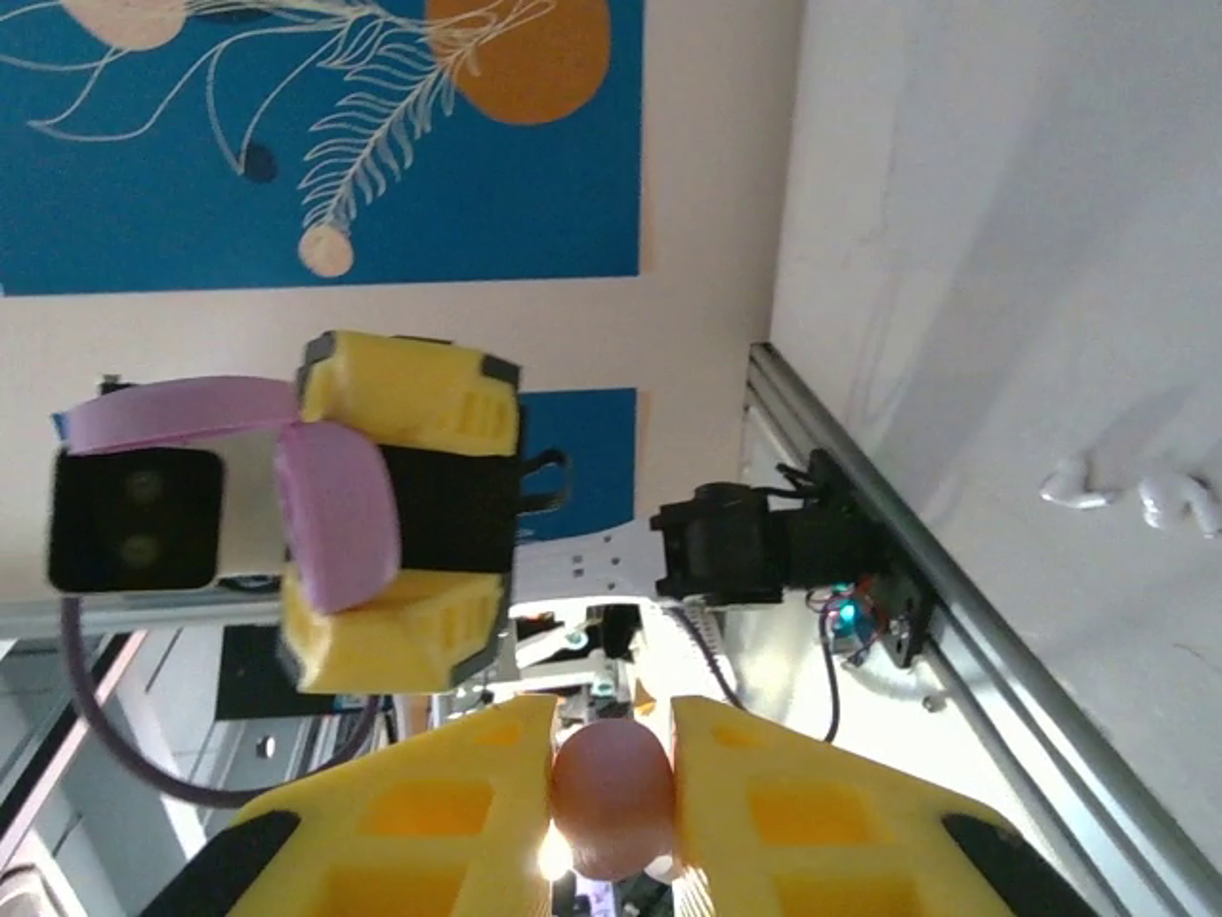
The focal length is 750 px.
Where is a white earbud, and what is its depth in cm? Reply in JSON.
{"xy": [1066, 488], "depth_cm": 33.1}
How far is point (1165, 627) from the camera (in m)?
0.292
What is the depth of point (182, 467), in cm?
20.8
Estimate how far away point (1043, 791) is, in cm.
37.0
